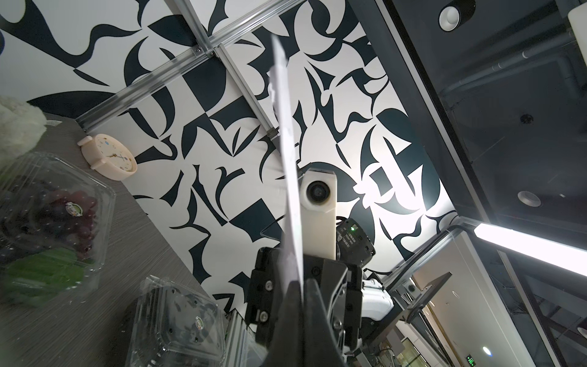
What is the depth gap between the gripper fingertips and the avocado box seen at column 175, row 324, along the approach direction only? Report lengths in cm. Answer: about 15.6cm
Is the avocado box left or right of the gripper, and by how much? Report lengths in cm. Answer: 22.4cm left
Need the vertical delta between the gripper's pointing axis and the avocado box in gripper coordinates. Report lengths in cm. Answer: 30.1cm down
